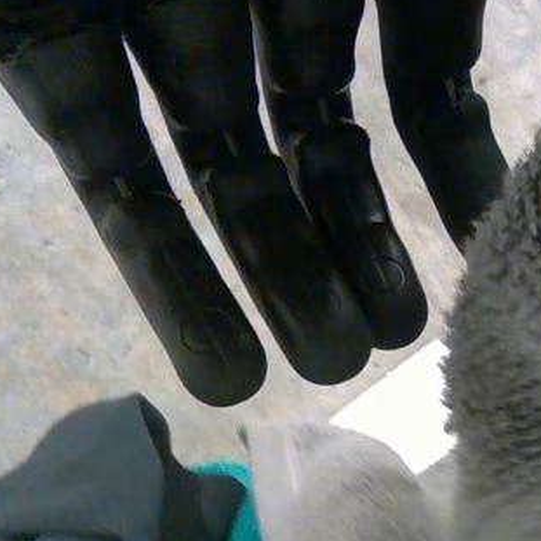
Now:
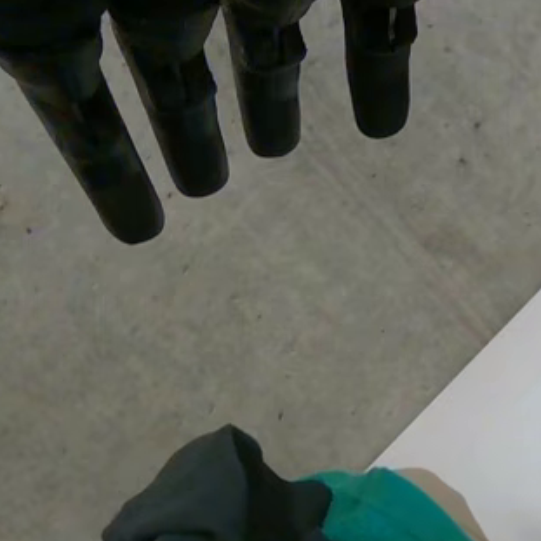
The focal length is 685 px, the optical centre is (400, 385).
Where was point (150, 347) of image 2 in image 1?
[62, 266]
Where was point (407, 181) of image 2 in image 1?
[395, 128]
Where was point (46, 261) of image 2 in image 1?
out of view
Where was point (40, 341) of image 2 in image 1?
out of view
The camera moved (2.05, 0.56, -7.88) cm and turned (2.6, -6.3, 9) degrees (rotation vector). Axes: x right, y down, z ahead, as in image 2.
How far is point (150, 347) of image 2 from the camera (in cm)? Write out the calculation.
Same point in image 1: (62, 266)
Lens distortion: small
Without the rotation = (62, 266) rotated by (-2.6, 6.3, -9) degrees = (141, 348)
Disparity in x = 141 - 150 = -9 px, too small to triangulate
Depth by eye ≈ 63.3 cm
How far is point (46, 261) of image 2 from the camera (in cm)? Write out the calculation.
Same point in image 1: out of view, so can't triangulate
Depth by eye ≈ 60.5 cm
